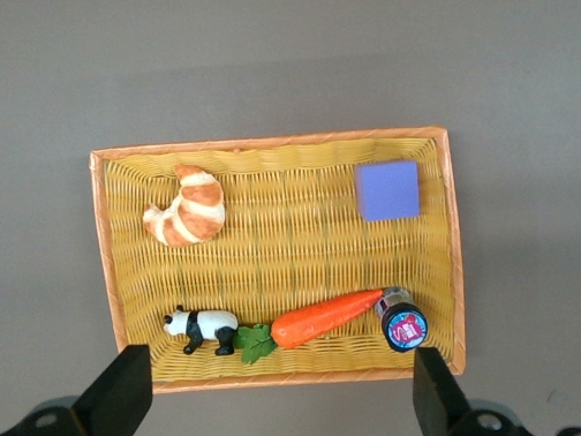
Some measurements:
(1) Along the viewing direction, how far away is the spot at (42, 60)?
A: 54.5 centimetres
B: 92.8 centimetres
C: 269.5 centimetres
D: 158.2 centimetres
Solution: A: 54.5 centimetres
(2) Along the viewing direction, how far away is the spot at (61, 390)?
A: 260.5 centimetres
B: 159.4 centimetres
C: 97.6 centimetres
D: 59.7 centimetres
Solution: D: 59.7 centimetres
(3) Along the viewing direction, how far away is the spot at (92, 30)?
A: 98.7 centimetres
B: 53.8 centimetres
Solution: B: 53.8 centimetres
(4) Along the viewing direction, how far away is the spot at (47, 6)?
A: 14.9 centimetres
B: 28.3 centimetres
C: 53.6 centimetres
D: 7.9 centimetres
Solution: C: 53.6 centimetres
